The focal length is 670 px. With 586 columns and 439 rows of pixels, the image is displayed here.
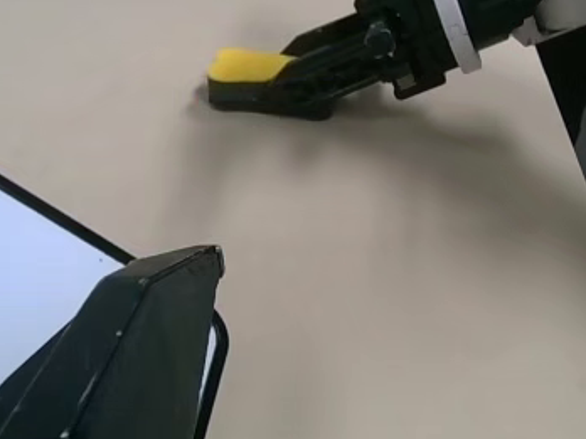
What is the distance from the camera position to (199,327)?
0.317 feet

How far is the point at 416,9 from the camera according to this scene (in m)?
0.334

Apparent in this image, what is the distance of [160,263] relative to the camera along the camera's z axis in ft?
0.291

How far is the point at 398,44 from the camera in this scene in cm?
34.5

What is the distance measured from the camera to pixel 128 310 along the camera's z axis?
7.4 cm

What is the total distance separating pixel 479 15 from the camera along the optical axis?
32.7 cm

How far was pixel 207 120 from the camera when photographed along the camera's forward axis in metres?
0.406

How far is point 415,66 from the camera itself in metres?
0.352

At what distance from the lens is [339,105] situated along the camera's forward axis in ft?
1.373
